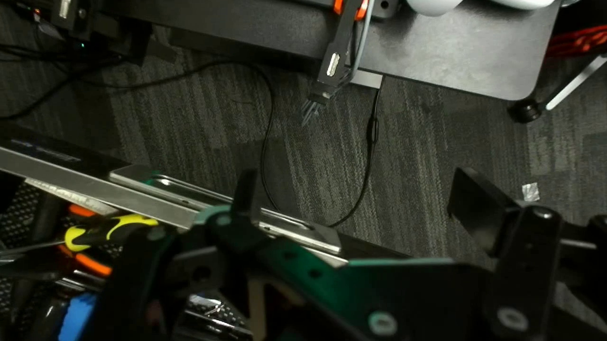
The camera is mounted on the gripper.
From the viewpoint of this photo, the spot at pixel (182, 130) is 110.7 cm away.
Of the spot at pixel (441, 52) and the spot at pixel (400, 177), the more distant from the viewpoint is the spot at pixel (400, 177).
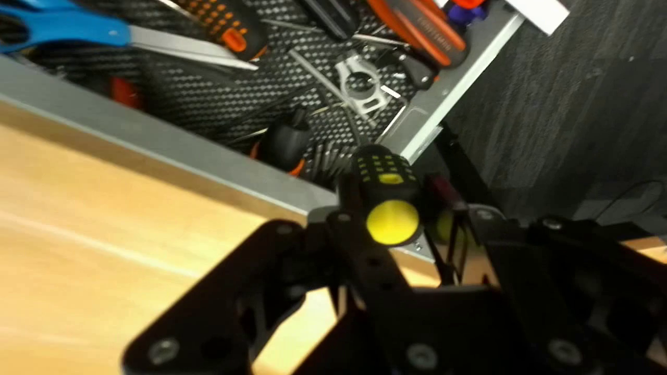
From the viewpoint of this photo, the spot at pixel (557, 67) is 127.8 cm away.
Of the spot at pixel (573, 169) and the spot at pixel (69, 330), the more distant from the viewpoint is the spot at pixel (573, 169).
